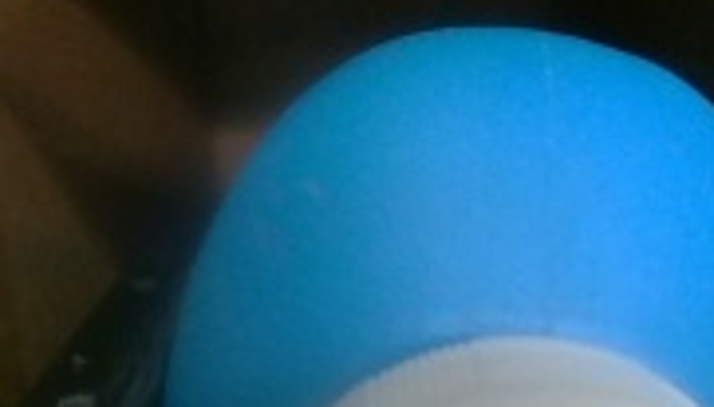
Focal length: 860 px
The image puts the blue bottle located at (x=487, y=306) at a depth of 6.9 cm.
In camera coordinates, the spot at (x=577, y=278) has a depth of 7.1 cm.
The range from the camera to the spot at (x=644, y=183) is 7.5 cm.
From the spot at (x=644, y=183) to the blue bottle located at (x=487, y=306) it is 1.8 cm.
The spot at (x=258, y=373) is at a depth of 7.2 cm.
The spot at (x=629, y=290) has a depth from the camera of 7.1 cm.
The straight-line distance between the spot at (x=629, y=290) and the spot at (x=416, y=306) is 1.8 cm.
The depth of the spot at (x=325, y=37) is 22.4 cm.
